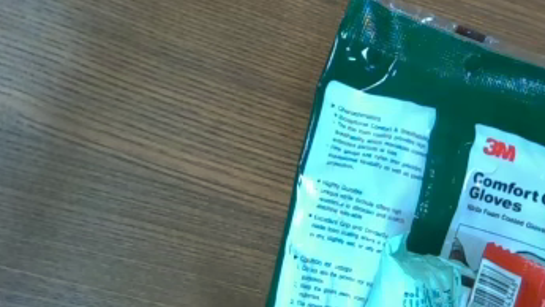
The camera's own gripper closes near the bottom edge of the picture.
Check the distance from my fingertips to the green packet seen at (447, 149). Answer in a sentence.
The distance from the fingertips to the green packet seen at (447, 149) is 15.6 centimeters.
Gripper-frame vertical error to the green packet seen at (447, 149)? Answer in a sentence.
The TCP, moving up or down in the end effector's frame to center on the green packet seen at (447, 149), needs to go 4.0 centimeters down.
